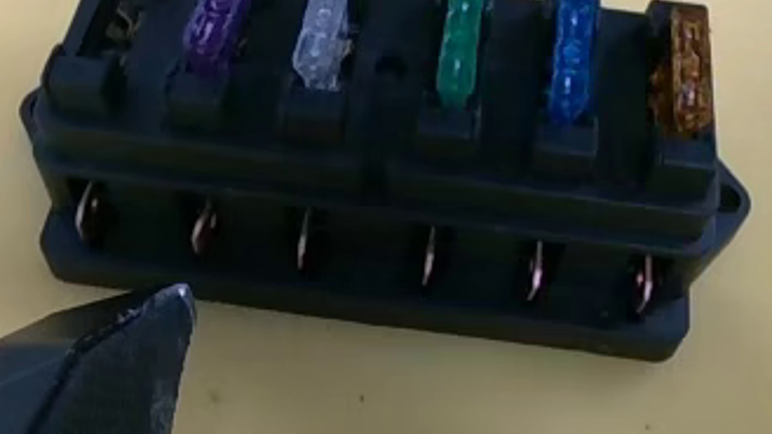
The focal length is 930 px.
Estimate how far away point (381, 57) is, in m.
0.13
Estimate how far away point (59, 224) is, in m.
0.14
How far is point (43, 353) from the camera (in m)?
0.07
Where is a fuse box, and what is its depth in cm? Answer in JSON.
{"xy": [376, 163], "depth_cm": 12.3}
